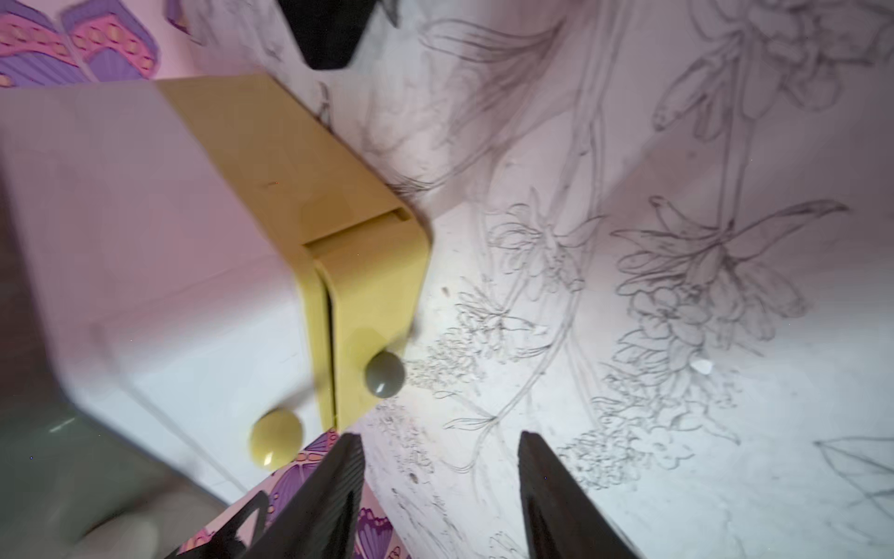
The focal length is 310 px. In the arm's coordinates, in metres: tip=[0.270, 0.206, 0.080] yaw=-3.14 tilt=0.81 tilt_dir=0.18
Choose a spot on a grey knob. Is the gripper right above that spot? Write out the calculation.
Grey knob: pixel (385, 373)
Going straight down, the gripper lands at: (564, 328)
Error right in the image ≈ -0.087 m
Error up in the image ≈ -0.070 m
Image right, in the arm's axes = (cos(yaw), sin(yaw)) = (cos(-3.14), sin(-3.14)) = (-1.000, -0.002)
Image up, in the arm's axes = (-sin(yaw), cos(yaw)) = (0.002, -1.000)
Move = error right × image right + error up × image up = -0.087 × (-1.000, -0.002) + (-0.070) × (0.002, -1.000) = (0.087, 0.070) m
Goal = tip + move = (0.270, 0.206) + (0.087, 0.070) = (0.357, 0.276) m
Distance to move = √(0.087² + 0.070²) = 0.112 m
Lined up (within 0.02 m)? 0.112 ≥ 0.02, so no
